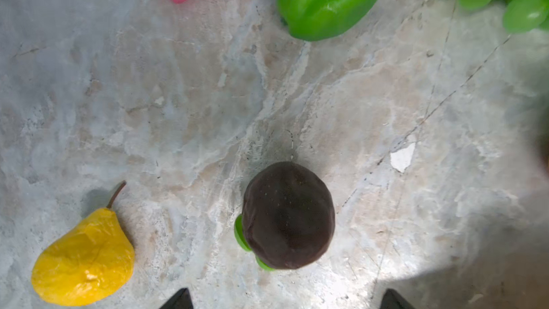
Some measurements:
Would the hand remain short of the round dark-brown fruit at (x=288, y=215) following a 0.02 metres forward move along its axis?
Yes.
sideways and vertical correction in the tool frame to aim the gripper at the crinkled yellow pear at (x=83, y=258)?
Left: 139 millimetres; down: 34 millimetres.
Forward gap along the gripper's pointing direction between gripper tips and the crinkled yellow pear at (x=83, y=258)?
Around 54 millimetres.
